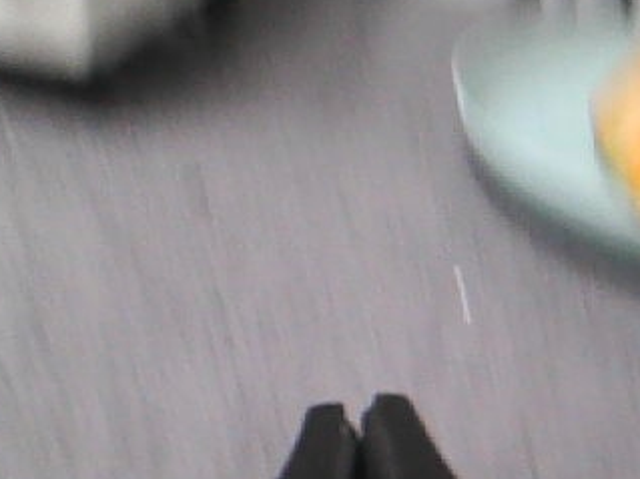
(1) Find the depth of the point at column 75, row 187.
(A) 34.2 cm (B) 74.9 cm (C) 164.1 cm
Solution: A
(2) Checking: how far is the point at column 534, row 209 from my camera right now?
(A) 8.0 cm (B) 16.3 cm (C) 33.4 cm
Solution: C
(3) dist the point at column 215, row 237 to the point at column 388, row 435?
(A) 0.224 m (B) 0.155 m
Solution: A
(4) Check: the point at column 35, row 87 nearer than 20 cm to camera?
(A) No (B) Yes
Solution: A
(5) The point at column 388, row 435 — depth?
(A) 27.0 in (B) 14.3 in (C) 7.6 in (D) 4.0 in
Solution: D
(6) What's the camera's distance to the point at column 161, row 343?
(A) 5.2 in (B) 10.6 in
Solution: B
